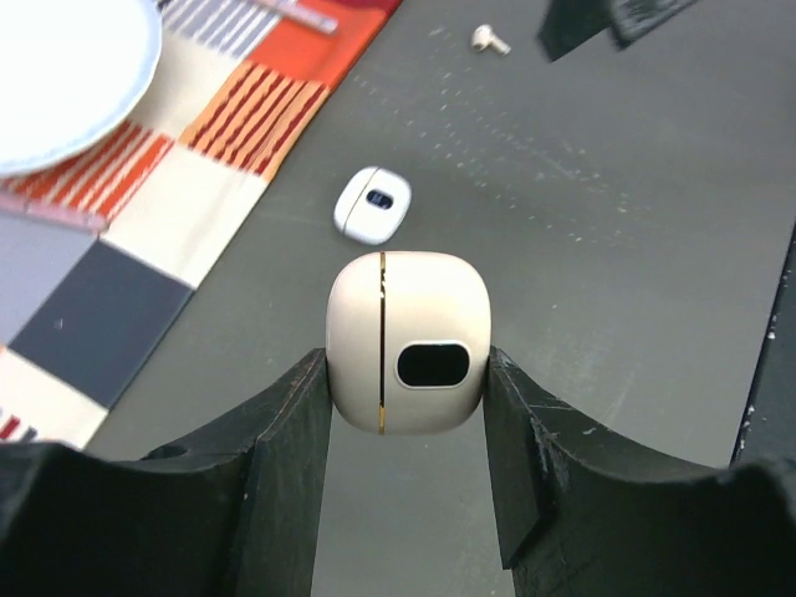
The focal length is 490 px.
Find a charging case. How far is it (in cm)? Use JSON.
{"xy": [407, 314], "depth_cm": 12.2}
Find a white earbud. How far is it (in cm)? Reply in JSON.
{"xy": [485, 37], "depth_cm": 39.6}
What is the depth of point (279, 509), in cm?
8.7
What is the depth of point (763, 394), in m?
0.30
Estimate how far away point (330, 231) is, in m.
0.34
